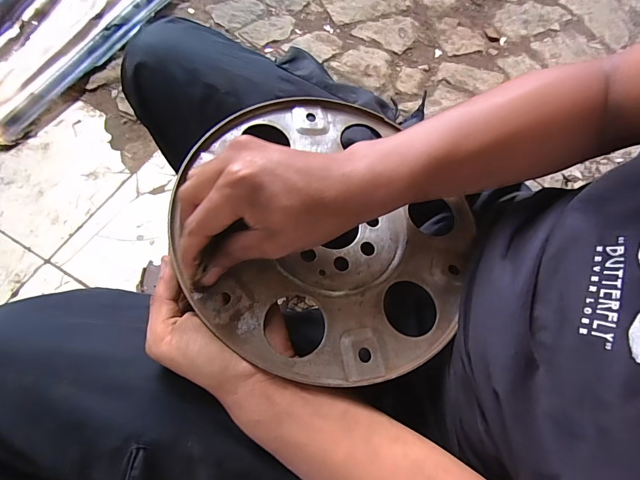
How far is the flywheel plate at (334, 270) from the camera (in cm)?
32.5
